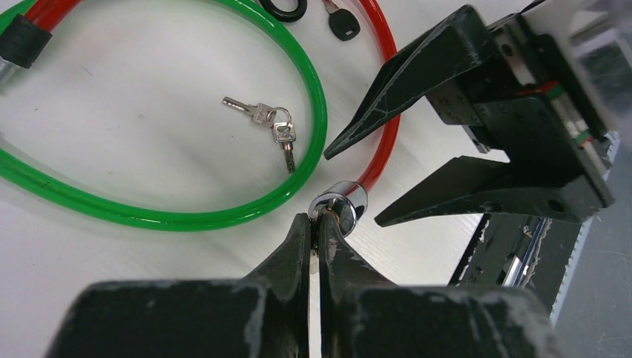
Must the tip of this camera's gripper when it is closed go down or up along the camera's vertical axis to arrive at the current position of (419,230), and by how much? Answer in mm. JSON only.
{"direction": "down", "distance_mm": 27}

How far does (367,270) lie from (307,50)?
23.7 cm

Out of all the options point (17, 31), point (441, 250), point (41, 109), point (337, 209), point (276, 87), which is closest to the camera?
point (337, 209)

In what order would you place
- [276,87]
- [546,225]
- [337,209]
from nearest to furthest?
[337,209] → [276,87] → [546,225]

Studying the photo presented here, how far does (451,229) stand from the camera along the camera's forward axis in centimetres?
30.3

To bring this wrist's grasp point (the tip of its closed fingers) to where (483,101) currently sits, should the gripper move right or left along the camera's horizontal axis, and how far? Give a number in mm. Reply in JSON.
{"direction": "right", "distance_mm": 85}

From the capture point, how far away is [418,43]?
16.5cm

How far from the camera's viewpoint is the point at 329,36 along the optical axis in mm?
288

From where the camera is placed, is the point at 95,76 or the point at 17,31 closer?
the point at 17,31

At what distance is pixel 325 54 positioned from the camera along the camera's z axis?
283 millimetres

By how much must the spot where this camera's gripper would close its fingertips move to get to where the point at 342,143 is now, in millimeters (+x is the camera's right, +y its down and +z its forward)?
(15, -41, 51)

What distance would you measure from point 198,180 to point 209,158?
0.02 meters

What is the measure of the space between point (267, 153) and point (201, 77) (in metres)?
0.07

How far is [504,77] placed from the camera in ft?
0.50

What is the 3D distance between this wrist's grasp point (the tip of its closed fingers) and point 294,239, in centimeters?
4.0

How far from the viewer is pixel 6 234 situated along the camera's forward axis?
18.8 centimetres

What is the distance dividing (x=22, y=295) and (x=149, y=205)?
0.08m

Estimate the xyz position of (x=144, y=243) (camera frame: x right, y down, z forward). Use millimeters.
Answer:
(-117, 42, 212)

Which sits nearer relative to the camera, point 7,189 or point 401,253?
point 7,189

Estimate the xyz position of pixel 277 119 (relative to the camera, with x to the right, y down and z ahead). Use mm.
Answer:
(-35, -48, 257)

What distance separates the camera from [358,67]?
0.29 metres

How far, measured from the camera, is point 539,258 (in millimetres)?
333

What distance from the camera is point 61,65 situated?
21.1 centimetres

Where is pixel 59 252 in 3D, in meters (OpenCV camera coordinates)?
(-0.161, 0.044, 0.195)

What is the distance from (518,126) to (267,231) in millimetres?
174

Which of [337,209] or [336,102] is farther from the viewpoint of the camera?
[336,102]

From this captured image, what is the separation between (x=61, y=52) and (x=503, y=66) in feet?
0.88
